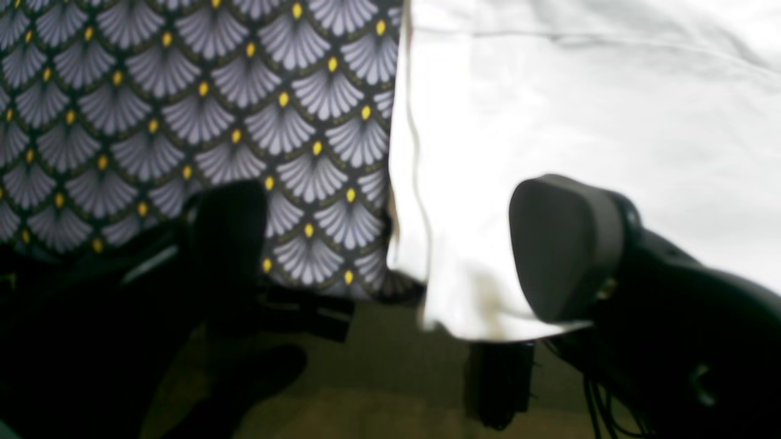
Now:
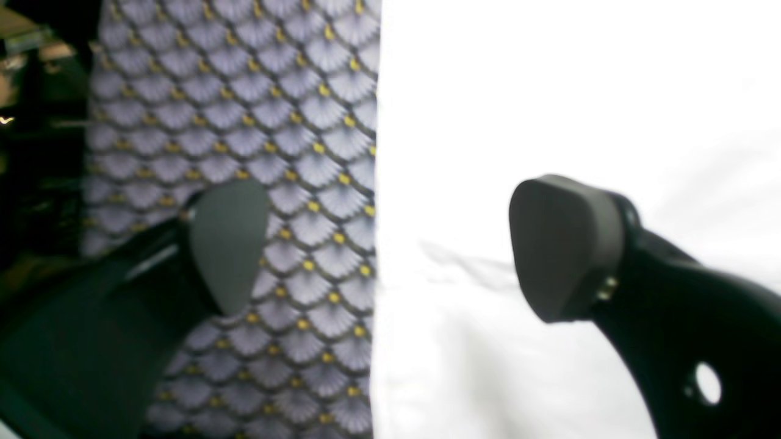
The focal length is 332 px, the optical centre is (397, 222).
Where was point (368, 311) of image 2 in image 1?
[382, 89]
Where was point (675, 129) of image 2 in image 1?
out of view
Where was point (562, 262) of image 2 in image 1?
on the gripper
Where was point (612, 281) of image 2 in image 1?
on the gripper
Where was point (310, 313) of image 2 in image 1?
[296, 89]
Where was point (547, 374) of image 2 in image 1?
[607, 175]
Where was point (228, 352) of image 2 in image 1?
[169, 143]
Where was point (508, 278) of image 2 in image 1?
[570, 53]
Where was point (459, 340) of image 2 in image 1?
[502, 131]
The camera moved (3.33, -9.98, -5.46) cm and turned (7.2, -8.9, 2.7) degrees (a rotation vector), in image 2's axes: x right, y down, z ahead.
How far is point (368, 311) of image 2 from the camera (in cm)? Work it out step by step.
Same point in image 1: (382, 89)
Lens distortion: small
With the camera's turn undone = (382, 89) rotated by (-7.2, 8.9, -2.7) degrees = (428, 135)
Parallax in y = 135 - 311 = -176 px
Pixels from centre = 135 - 222 = -87 px
Depth = (focal length × move down - pixels from centre × move ahead) / parallax = (332 × (-9.98) - (-87) × (-5.46)) / (-176) = (-3313.36 - 475.02) / (-176) = -3788.38 / (-176) = 21.5 cm
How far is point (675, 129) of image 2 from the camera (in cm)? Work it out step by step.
Same point in image 1: out of view, so can't triangulate
Depth ≈ 19.8 cm
